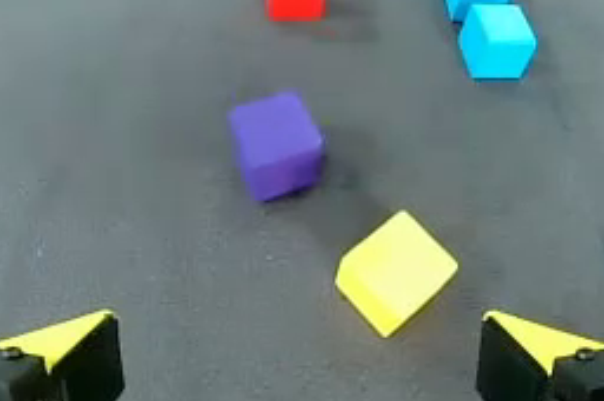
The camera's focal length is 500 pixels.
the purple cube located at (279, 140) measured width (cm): 3.3
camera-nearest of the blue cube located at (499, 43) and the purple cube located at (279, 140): purple cube
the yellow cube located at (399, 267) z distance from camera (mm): 165
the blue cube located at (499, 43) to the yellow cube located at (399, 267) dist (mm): 134
